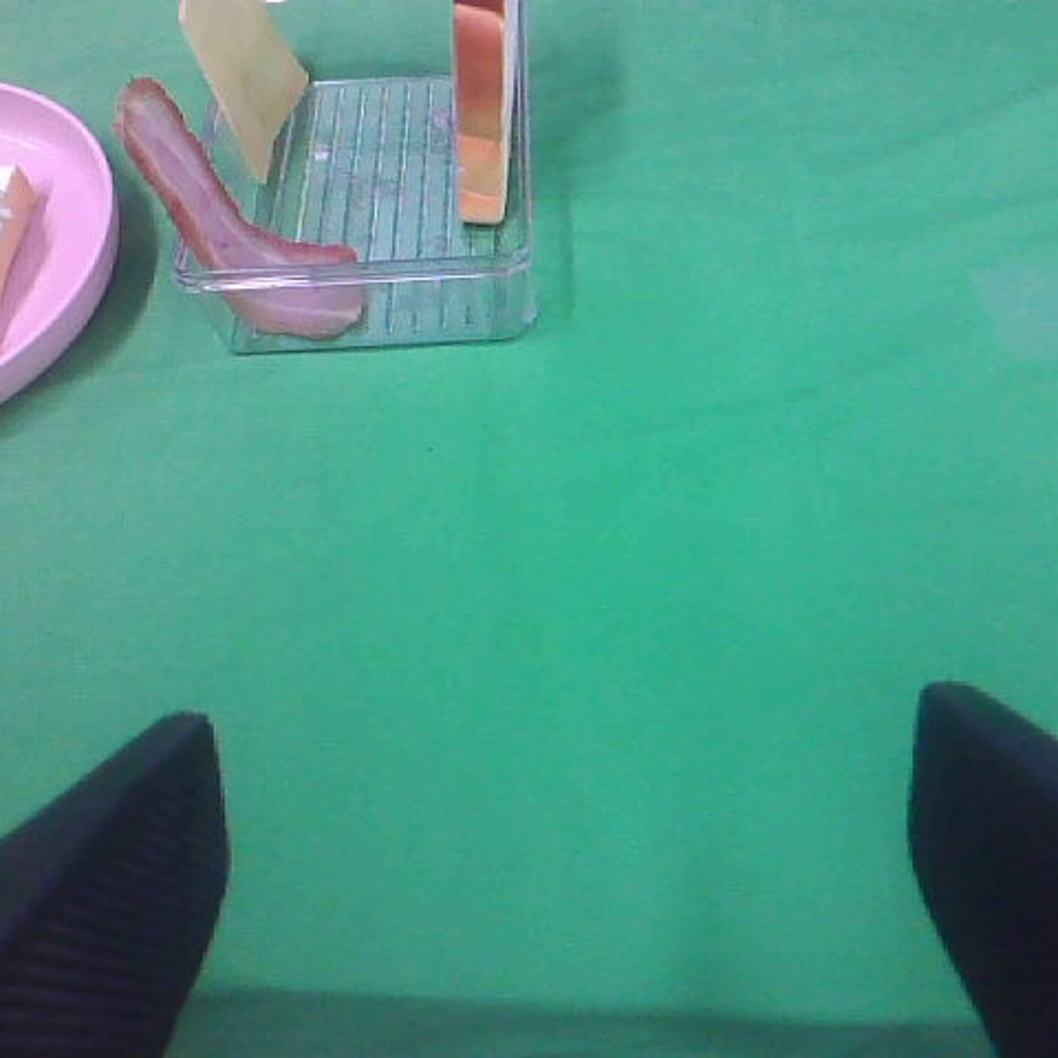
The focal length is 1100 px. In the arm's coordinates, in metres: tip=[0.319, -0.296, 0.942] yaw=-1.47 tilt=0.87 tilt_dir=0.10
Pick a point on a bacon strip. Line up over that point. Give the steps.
Bacon strip: at (168, 155)
Where the gripper would land: (527, 970)
Offset right in the image ≈ -0.126 m
Offset up in the image ≈ 0.261 m
Image right, in the arm's axes = (cos(yaw), sin(yaw)) = (cos(-1.47), sin(-1.47)) = (0.101, -0.995)
Image up, in the arm's axes = (-sin(yaw), cos(yaw)) = (0.995, 0.101)
Move = offset right × image right + offset up × image up = -0.126 × (0.101, -0.995) + 0.261 × (0.995, 0.101) = (0.247, 0.152) m
Target = tip + move = (0.319, -0.296) + (0.247, 0.152) = (0.566, -0.144) m
Distance to move = √(0.247² + 0.152²) = 0.290 m
Lined up before moving (within 0.02 m)? 0.290 ≥ 0.02, so no
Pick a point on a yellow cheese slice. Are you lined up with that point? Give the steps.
Yellow cheese slice: at (256, 78)
Where the gripper would land: (527, 970)
Offset right in the image ≈ -0.116 m
Offset up in the image ≈ 0.356 m
Image right, in the arm's axes = (cos(yaw), sin(yaw)) = (cos(-1.47), sin(-1.47)) = (0.101, -0.995)
Image up, in the arm's axes = (-sin(yaw), cos(yaw)) = (0.995, 0.101)
Move = offset right × image right + offset up × image up = -0.116 × (0.101, -0.995) + 0.356 × (0.995, 0.101) = (0.343, 0.151) m
Target = tip + move = (0.319, -0.296) + (0.343, 0.151) = (0.662, -0.145) m
Distance to move = √(0.343² + 0.151²) = 0.375 m
Lined up (within 0.02 m)? 0.375 ≥ 0.02, so no
